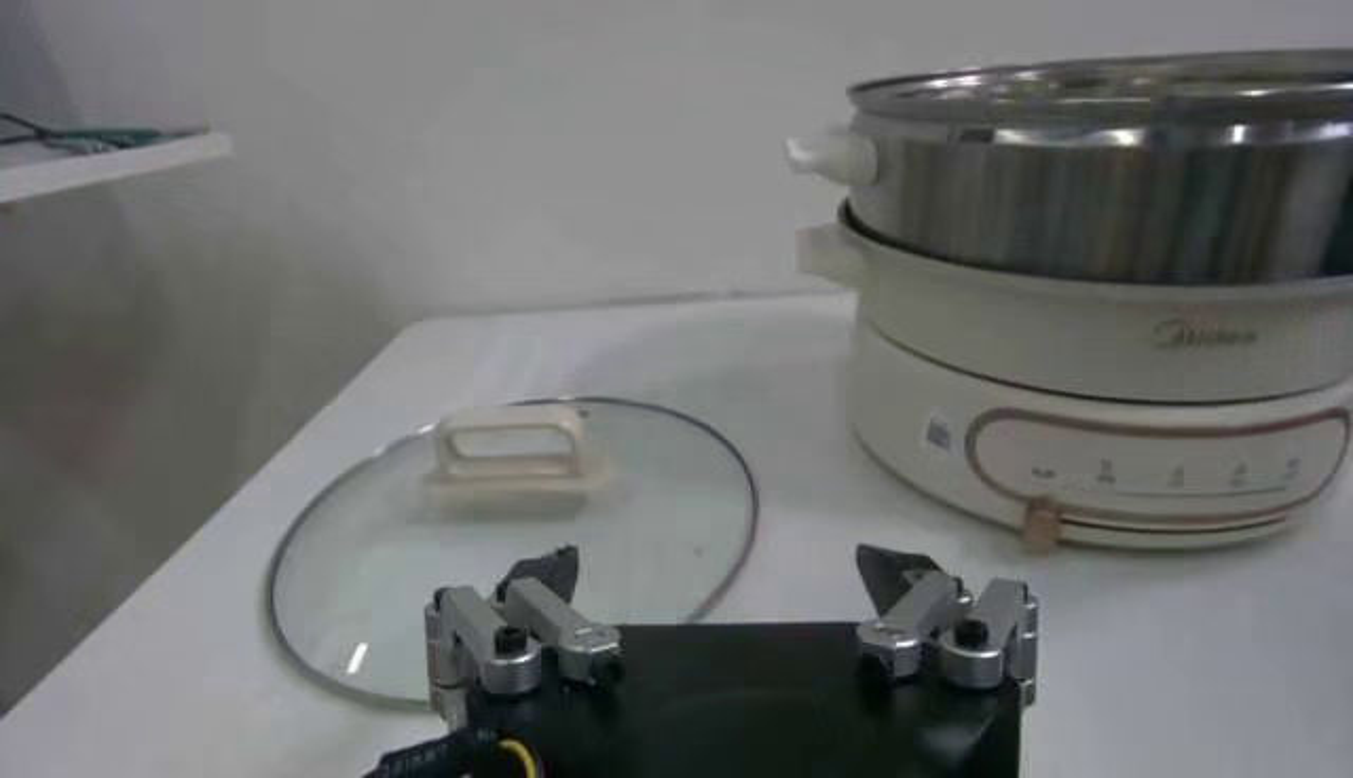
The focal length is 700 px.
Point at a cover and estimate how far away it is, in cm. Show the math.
Pixel: (508, 529)
Edges: (269, 610), (746, 463)
Size in pixels = sqrt((746 - 269)^2 + (610 - 463)^2) = 499 px
Physical size ≈ 28.3 cm
Distance = focal length * physical size / size in pixels = 700 * 28.3 / 499 = 39.7 cm
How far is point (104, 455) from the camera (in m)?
0.859
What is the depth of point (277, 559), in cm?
39.6
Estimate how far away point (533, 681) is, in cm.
15.3
